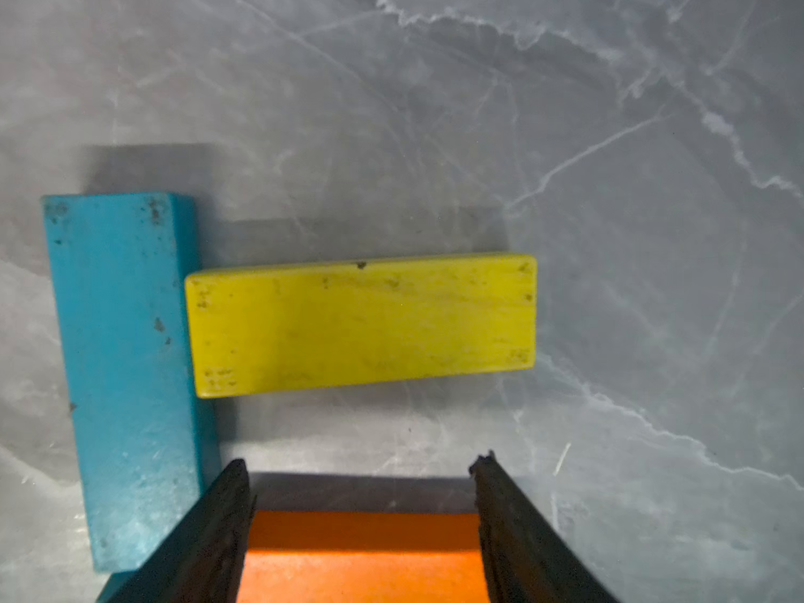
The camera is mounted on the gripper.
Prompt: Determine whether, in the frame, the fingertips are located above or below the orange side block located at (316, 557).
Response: Above

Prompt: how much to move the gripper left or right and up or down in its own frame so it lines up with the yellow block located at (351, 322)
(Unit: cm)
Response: 0.4 centimetres left and 3.6 centimetres up

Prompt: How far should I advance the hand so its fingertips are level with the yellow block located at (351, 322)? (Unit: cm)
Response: About 1.5 centimetres

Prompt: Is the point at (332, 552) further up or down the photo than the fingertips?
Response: Down

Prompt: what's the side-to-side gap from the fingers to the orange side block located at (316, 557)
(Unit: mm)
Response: 14 millimetres left

